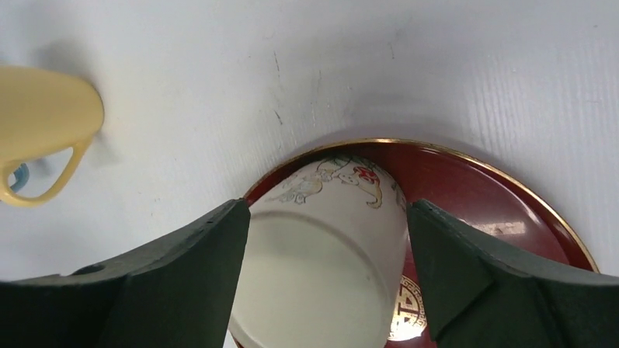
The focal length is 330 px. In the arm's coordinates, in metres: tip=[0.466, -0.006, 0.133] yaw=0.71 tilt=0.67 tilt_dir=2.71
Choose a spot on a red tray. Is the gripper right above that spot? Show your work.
Red tray: pixel (442, 176)
Where the gripper would land: (367, 150)
Gap right in the picture ~ 0.054 m
Gap up in the picture ~ -0.016 m
Picture right, in the arm's axes = (cos(yaw), sin(yaw)) = (cos(0.71), sin(0.71)) = (0.758, 0.652)
Picture up, in the arm's axes = (-sin(yaw), cos(yaw)) = (-0.652, 0.758)
Move = gap right * picture right + gap up * picture up = 0.054 * (0.758, 0.652) + (-0.016) * (-0.652, 0.758) = (0.051, 0.023) m
New position = tip + move = (0.466, -0.006) + (0.051, 0.023) = (0.517, 0.017) m
Distance to move = sqrt(0.051**2 + 0.023**2) = 0.056 m
Lined up (within 0.02 m)? 0.056 >= 0.02, so no
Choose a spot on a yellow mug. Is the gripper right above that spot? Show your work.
Yellow mug: pixel (51, 105)
Where the gripper would land: (367, 150)
Gap right in the picture ~ -0.257 m
Gap up in the picture ~ 0.028 m
Picture right, in the arm's axes = (cos(yaw), sin(yaw)) = (cos(0.71), sin(0.71)) = (0.758, 0.652)
Picture up, in the arm's axes = (-sin(yaw), cos(yaw)) = (-0.652, 0.758)
Move = gap right * picture right + gap up * picture up = -0.257 * (0.758, 0.652) + 0.028 * (-0.652, 0.758) = (-0.213, -0.146) m
New position = tip + move = (0.466, -0.006) + (-0.213, -0.146) = (0.253, -0.152) m
Distance to move = sqrt((-0.213)**2 + (-0.146)**2) = 0.258 m
Lined up (within 0.02 m)? 0.258 >= 0.02, so no
